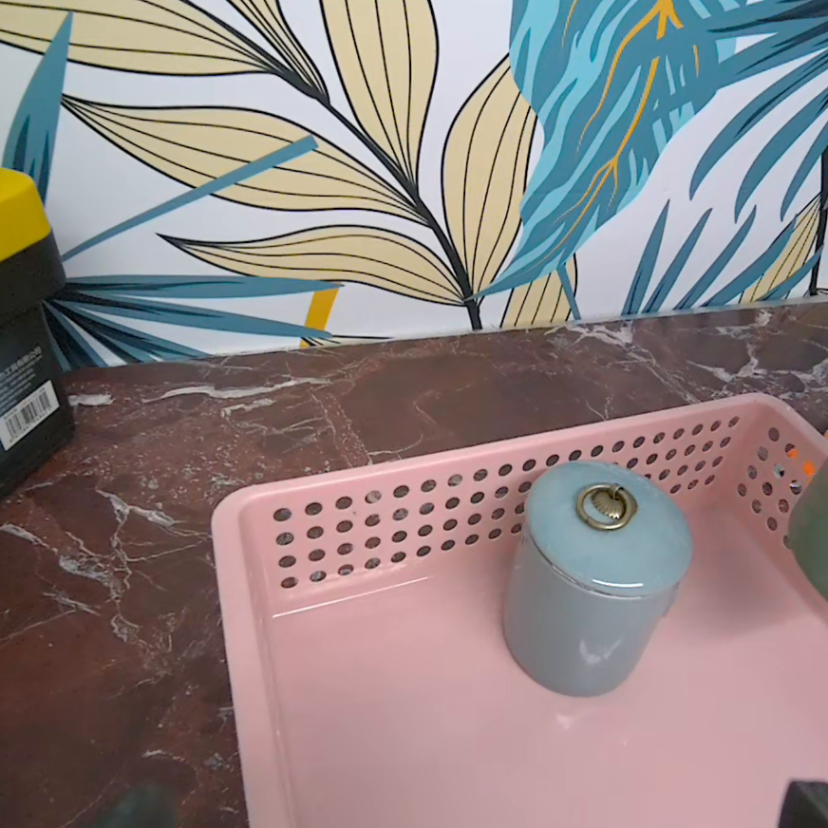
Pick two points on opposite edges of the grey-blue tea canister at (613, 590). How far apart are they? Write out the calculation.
Physical size ≈ 7.1 cm
Edges: (519, 549), (664, 613)
Size in the image = √((664 - 519)² + (613 - 549)²) = 158 px
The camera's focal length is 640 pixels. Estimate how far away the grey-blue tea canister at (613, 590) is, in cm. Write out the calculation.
Distance = focal length · physical size / size in the image = 640 · 7.1 / 158 = 28.8 cm
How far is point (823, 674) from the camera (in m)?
0.36
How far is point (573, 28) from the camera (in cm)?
49.4
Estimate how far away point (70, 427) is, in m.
0.41
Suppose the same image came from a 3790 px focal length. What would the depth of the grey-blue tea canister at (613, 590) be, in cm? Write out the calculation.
Distance = focal length · physical size / size in the image = 3790 · 7.1 / 158 = 170.3 cm
